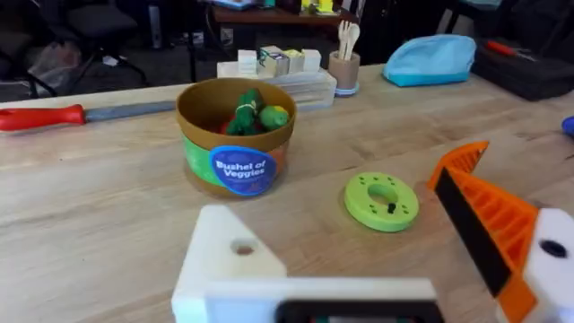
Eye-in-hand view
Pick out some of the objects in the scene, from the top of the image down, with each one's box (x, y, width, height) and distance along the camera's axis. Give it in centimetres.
wooden spoon: [344, 23, 17, 37], 62.7 cm
light blue zipper pouch: [383, 35, 93, 51], 70.7 cm
small white box: [302, 49, 19, 23], 57.6 cm
small white box: [238, 50, 19, 25], 53.8 cm
beige utensil cup: [328, 51, 33, 39], 61.6 cm
green toy vegetable: [226, 89, 39, 46], 39.8 cm
metal file with red handle: [0, 101, 175, 30], 53.3 cm
green toy vegetable: [258, 106, 32, 25], 35.5 cm
green plastic ring: [344, 172, 75, 60], 38.2 cm

